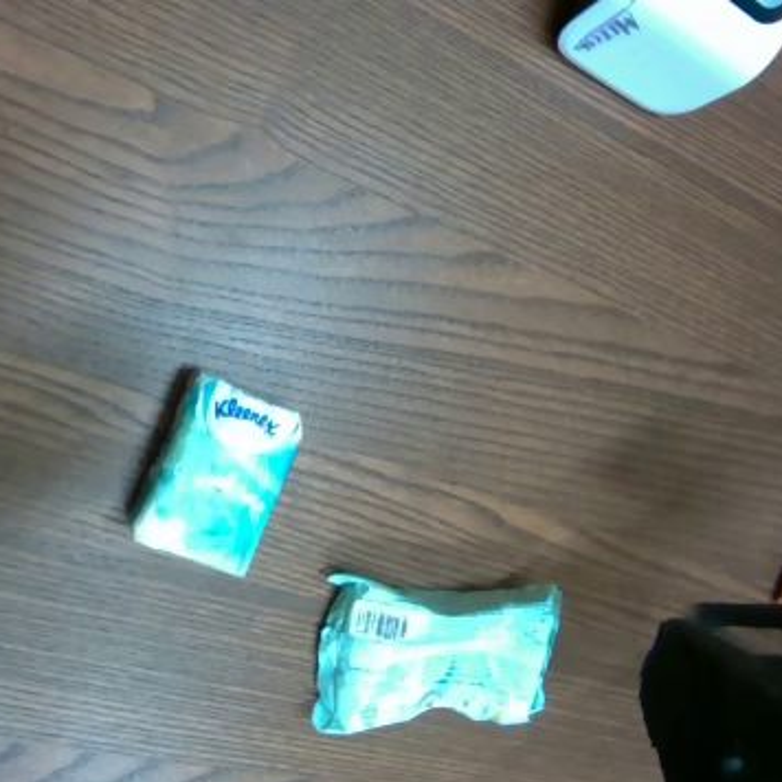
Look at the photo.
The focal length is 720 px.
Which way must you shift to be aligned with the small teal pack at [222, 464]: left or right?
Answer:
left
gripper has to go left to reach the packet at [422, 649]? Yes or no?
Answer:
no
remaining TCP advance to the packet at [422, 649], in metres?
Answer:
0.180 metres
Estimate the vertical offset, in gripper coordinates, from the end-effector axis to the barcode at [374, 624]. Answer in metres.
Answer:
down by 0.168 metres
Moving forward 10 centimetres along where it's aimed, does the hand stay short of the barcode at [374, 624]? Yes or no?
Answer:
yes
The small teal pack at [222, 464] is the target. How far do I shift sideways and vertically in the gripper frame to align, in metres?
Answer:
left by 0.032 metres; down by 0.084 metres
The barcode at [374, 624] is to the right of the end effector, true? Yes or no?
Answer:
yes
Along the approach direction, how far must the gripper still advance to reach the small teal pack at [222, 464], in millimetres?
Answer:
183 millimetres
